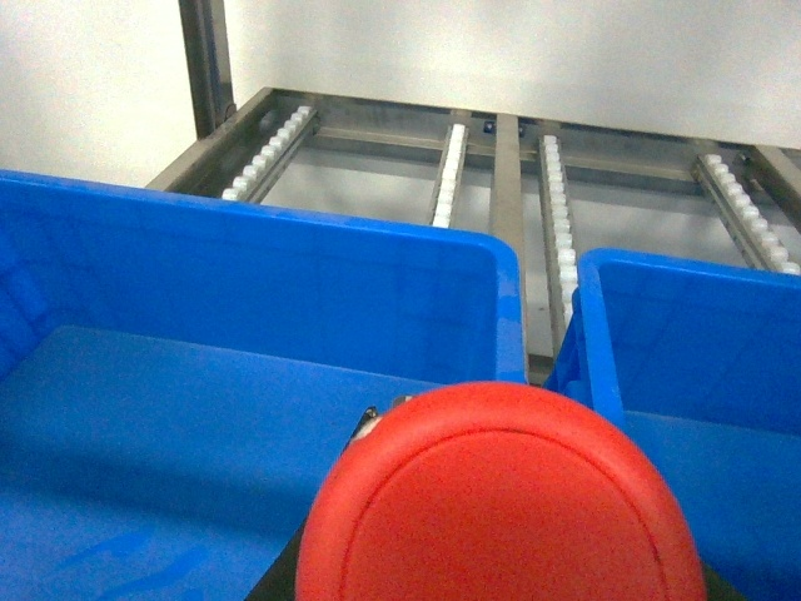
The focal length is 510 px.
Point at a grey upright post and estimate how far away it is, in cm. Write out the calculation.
Pixel: (207, 63)
Edge pixels: (187, 70), (230, 65)
Size in the image = sqrt((230 - 187)^2 + (70 - 65)^2) = 43 px
True size ≈ 6.8 cm
Depth = focal length * true size / size in the image = 510 * 6.8 / 43 = 80.7 cm
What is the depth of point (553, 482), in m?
0.071
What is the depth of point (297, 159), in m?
1.017
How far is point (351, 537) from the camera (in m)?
0.069
